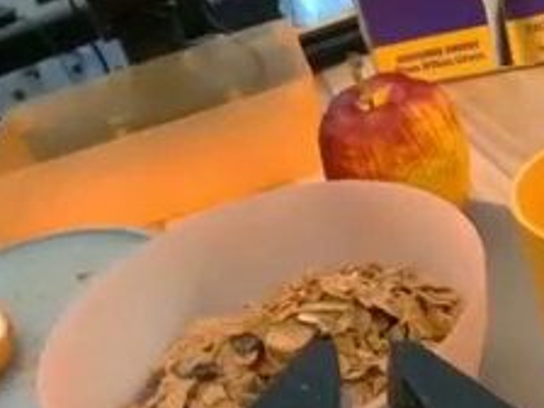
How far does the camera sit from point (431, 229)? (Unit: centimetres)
About 31.3 cm.
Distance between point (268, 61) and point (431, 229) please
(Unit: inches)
roughly 15.4 in
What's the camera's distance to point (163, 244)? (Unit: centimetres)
That's 36.5 cm.
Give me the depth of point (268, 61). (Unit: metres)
Around 0.677 m.
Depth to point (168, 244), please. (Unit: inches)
Looks like 14.4 in.
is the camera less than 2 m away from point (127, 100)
Yes.
